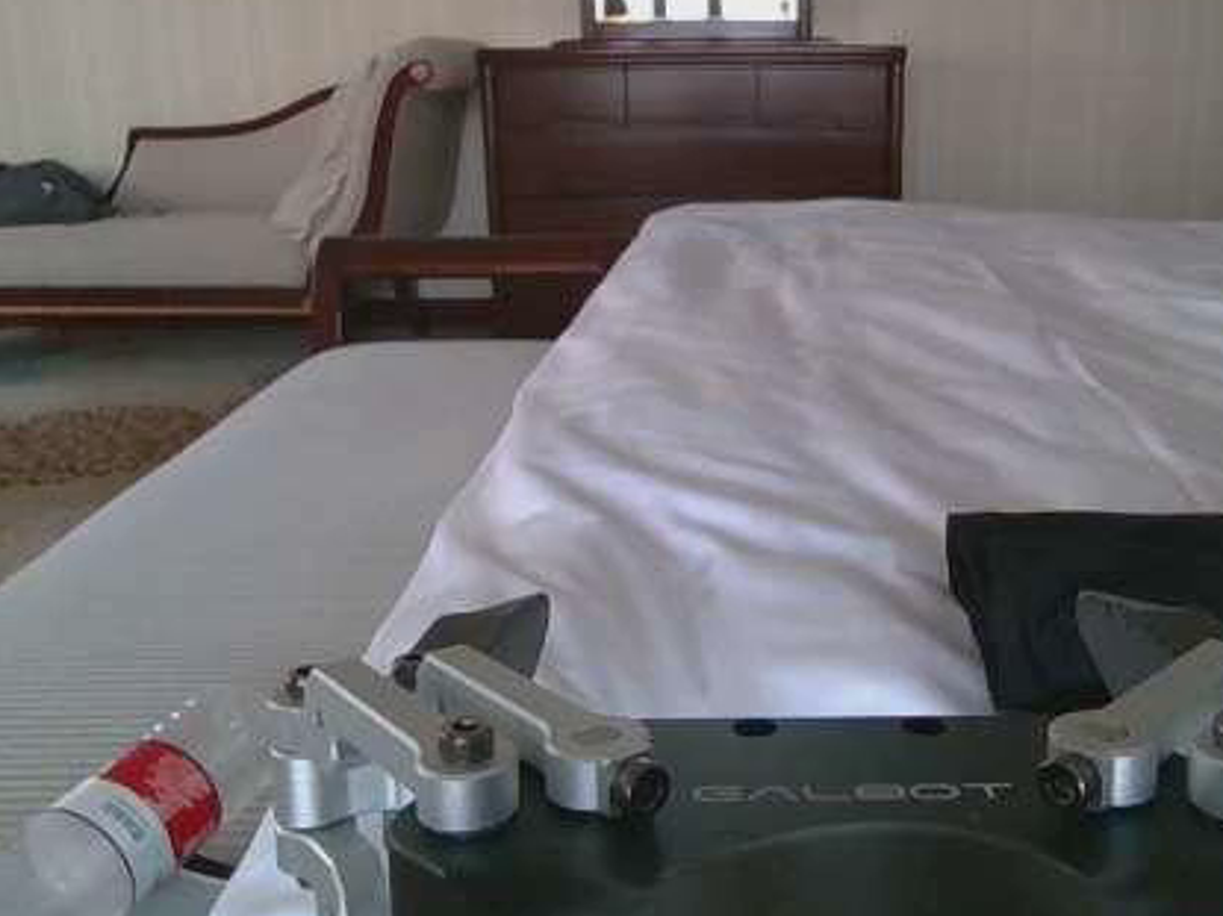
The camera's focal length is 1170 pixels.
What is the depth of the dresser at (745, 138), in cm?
321.3
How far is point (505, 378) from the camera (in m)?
1.505
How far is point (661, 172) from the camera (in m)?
3.221
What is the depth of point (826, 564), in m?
0.542
